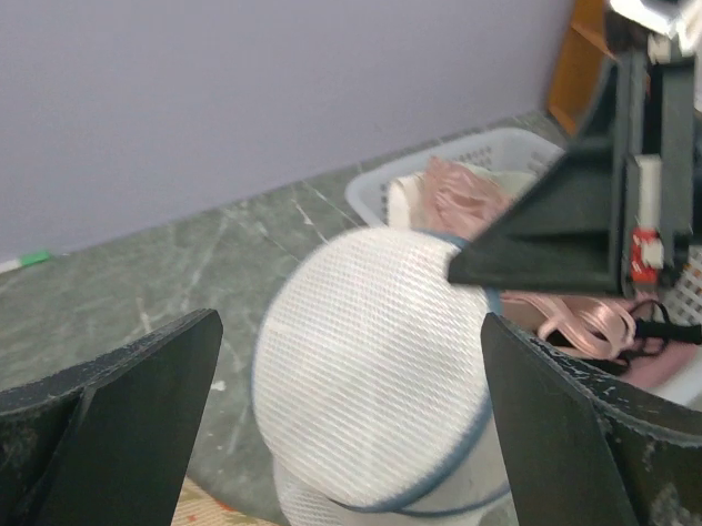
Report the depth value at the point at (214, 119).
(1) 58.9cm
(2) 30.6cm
1
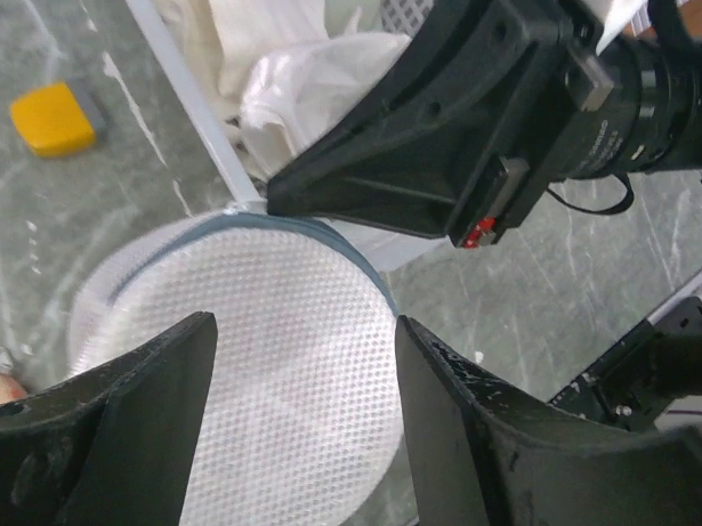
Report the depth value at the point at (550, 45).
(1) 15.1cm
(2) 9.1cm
1
